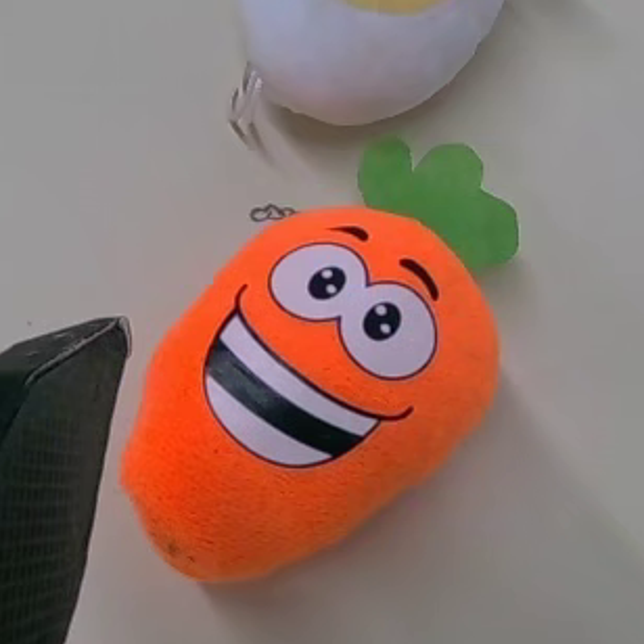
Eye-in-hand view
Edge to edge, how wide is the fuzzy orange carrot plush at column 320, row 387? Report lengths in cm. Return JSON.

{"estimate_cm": 5.9}

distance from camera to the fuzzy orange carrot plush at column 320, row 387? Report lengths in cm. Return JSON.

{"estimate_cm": 15.2}

